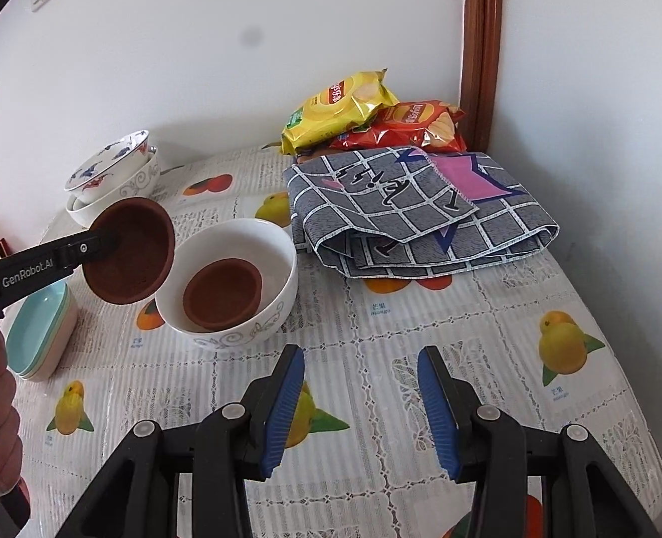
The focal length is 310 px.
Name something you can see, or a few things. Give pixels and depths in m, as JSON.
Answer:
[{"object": "desk", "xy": [529, 284], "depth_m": 0.259}, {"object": "white bowl", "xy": [273, 255], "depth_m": 0.264}]

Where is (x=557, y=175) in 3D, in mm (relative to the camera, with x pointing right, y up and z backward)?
(349, 150, -372)

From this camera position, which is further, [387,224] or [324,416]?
[387,224]

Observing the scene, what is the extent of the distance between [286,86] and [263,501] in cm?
58.2

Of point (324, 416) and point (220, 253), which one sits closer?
point (324, 416)

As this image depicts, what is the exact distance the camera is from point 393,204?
1.034ft

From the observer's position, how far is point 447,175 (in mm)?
325

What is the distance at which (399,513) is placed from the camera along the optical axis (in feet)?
0.491

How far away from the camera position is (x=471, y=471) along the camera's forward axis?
0.190 feet

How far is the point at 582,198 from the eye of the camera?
1.081ft

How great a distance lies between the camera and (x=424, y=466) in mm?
170

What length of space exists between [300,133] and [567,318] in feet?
1.360

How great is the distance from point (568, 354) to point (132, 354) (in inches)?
16.14

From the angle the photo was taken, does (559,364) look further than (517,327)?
No

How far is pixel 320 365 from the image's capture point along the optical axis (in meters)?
0.235

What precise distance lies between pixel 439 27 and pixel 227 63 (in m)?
0.393

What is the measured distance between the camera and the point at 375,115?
1.391ft

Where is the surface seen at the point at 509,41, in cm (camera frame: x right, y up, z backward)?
(29.8, 40.6, -36.3)
